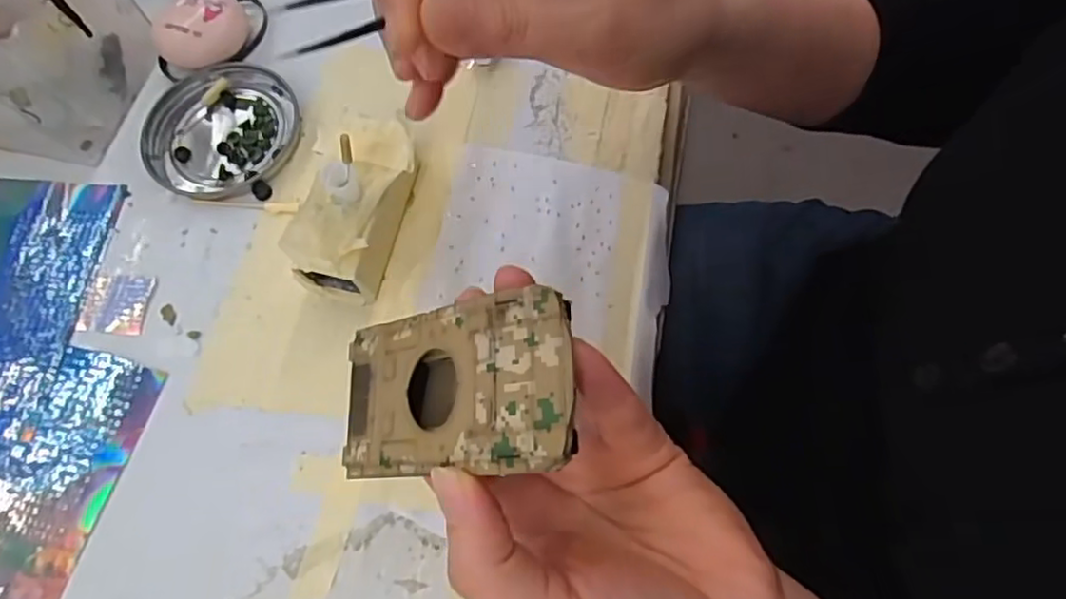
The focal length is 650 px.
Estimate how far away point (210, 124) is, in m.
0.338
